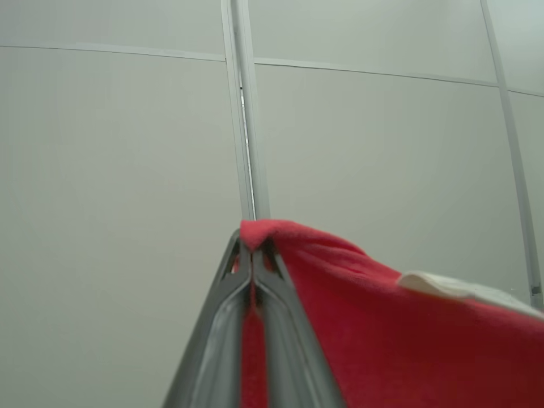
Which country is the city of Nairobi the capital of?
Nairobi is the capital of Kenya.
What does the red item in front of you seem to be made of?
It seems to be made of soft fabric.
What depth does the camera see the pale panelled wall @ (64,170) at in cm?
I'd estimate 55.3 cm.
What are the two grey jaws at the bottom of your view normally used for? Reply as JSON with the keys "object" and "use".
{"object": "gripper jaws", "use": "grasping and holding objects"}
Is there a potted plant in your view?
No, there is no potted plant in view.
